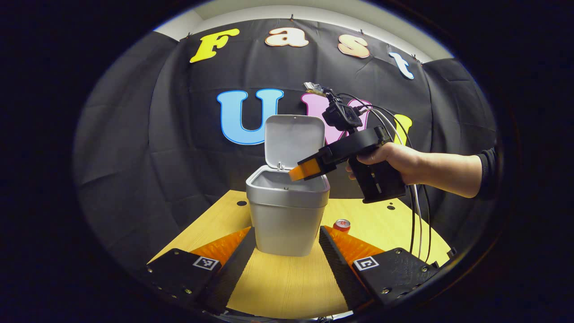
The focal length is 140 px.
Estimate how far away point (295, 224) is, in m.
0.340
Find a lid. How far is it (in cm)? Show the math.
Location: (293, 131)
Edges: (264, 142), (323, 142)
Span in the image = 323 − 264 = 59 px
Actual span ≈ 19.8 cm
Depth = focal length × actual span / span in the image = 140 × 19.8 / 59 = 47.0 cm
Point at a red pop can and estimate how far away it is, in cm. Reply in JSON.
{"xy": [341, 225], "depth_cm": 42.5}
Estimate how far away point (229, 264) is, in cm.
7.3
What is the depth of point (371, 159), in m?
0.179
